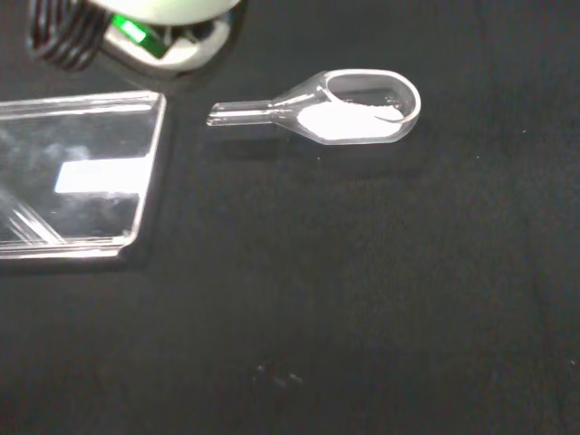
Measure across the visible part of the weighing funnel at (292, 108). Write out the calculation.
Physical size ≈ 11.1 cm
Edge pixels: (209, 111), (421, 104)
Size in the image = sqrt((421 - 209)^2 + (111 - 104)^2) = 212 px
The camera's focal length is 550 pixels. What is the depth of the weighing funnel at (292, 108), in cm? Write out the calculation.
Depth = focal length * physical size / size in the image = 550 * 11.1 / 212 = 28.8 cm
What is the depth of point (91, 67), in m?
0.337
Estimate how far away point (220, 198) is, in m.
0.273
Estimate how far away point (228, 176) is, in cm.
27.9
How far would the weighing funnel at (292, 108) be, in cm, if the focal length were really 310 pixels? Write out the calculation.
Depth = focal length * physical size / size in the image = 310 * 11.1 / 212 = 16.2 cm
